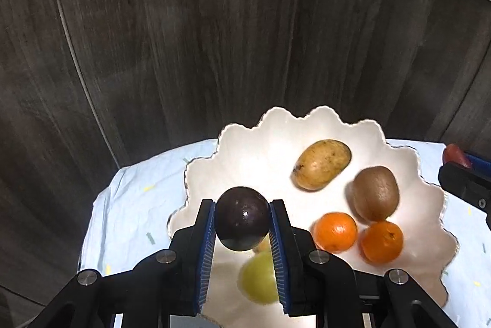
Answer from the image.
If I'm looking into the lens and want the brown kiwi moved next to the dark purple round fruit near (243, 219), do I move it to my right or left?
right
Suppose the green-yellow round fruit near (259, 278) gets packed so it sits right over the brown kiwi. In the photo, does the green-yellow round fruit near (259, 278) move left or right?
right
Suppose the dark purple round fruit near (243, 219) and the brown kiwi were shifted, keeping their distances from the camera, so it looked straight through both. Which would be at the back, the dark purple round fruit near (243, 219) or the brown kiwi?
the brown kiwi
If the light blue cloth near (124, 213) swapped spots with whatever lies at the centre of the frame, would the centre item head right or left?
left
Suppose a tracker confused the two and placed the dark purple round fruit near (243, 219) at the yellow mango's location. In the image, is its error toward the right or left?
right
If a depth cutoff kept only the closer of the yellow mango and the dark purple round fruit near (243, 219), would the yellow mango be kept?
no
